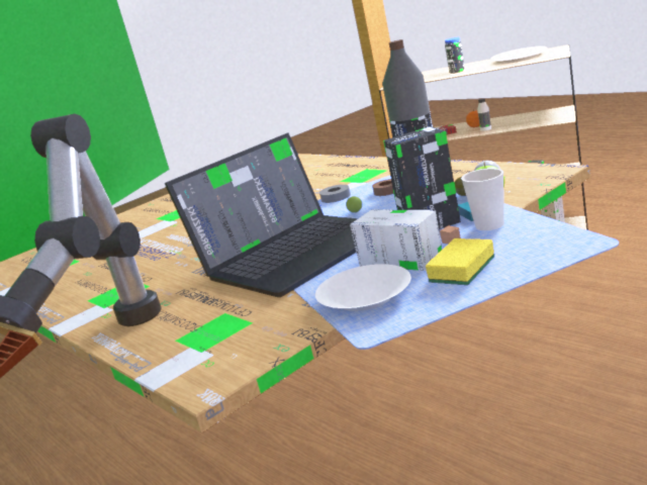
What's the z-distance of pixel column 459, row 220 from the camera in feet? Round it. -> 4 ft.
How far away from the viewer does the sponge @ column 460, row 261 sit in feet? Round it. -> 3 ft.
How far is pixel column 174, row 475 from where the picture was taken in feet? Round it. -> 7 ft.
Find the distance between the box @ column 396, row 237 and the camera. (in feet) Round it. -> 4 ft.
How far away from the viewer does pixel column 468, row 234 sit in feet? Round it. -> 4 ft.
Tell me the distance between the camera and pixel column 450, row 264. (in feet) Round it. -> 3 ft.
What's the z-distance of pixel column 304, row 255 from the camera in feet? Round it. -> 4 ft.
Please give distance of pixel column 304, row 255 from the sponge @ column 460, row 261. (in feet) Round it. -> 1 ft.
